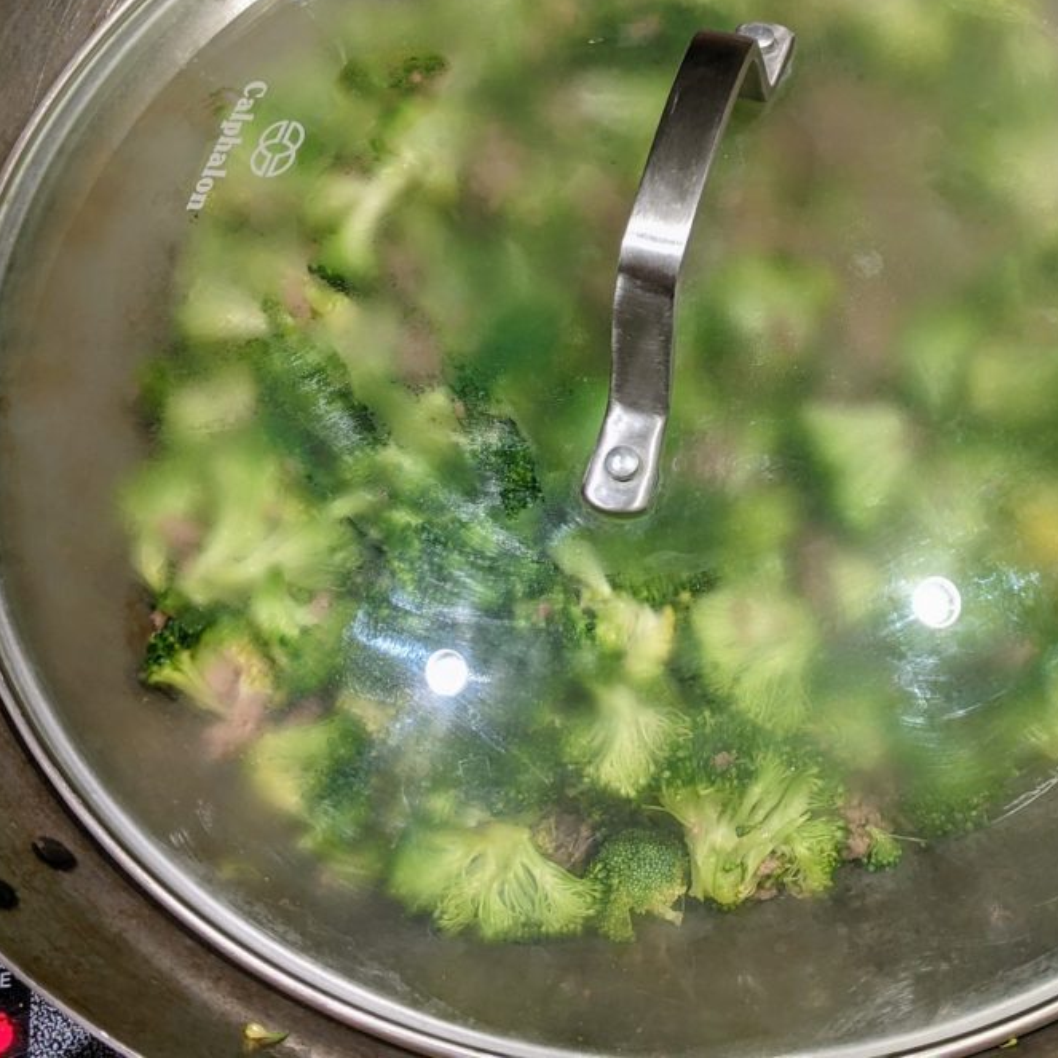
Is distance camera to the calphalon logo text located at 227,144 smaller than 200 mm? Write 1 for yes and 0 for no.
0
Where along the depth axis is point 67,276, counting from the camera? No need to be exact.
Point 67,276 appears at a camera distance of 338 mm.
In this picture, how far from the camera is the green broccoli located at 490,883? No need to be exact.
Looking through the camera, the green broccoli located at 490,883 is about 304 mm away.
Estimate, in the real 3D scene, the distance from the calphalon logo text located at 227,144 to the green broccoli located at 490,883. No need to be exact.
The calphalon logo text located at 227,144 and the green broccoli located at 490,883 sit about 161 mm from each other.
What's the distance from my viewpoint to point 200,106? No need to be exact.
From the viewpoint of this photo, point 200,106 is 348 mm away.
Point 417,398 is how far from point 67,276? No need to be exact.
The direct distance between point 67,276 and point 417,398 works out to 82 mm.
